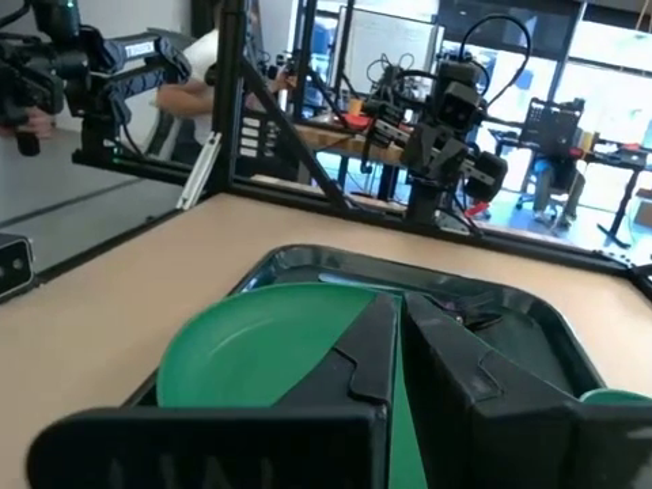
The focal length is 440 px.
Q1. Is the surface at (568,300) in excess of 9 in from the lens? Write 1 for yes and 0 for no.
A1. 1

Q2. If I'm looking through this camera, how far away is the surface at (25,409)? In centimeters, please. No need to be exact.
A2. About 30 cm.

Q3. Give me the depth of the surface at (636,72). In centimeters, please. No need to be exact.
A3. Somewhere near 412 cm.

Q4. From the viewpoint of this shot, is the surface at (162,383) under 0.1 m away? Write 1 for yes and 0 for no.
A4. 0

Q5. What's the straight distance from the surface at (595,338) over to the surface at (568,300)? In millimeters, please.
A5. Looks like 103 mm.

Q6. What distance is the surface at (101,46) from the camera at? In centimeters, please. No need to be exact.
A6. It's roughly 74 cm from the lens.

